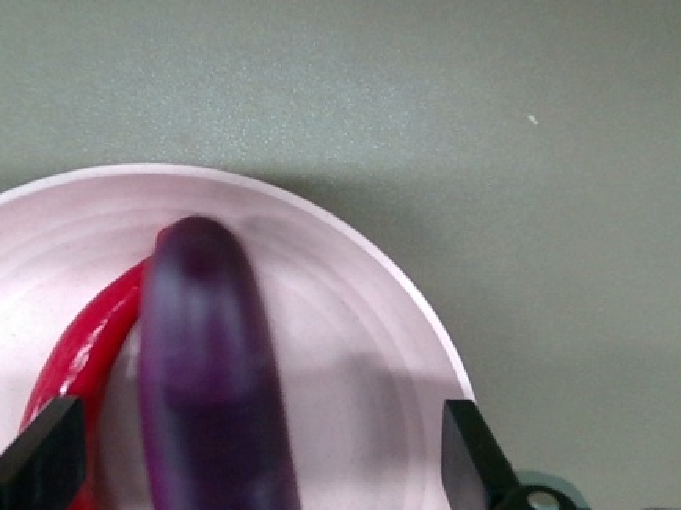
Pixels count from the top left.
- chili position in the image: (88, 349)
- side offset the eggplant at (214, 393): Left: 0.5 in.
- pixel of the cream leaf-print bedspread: No cream leaf-print bedspread in view.
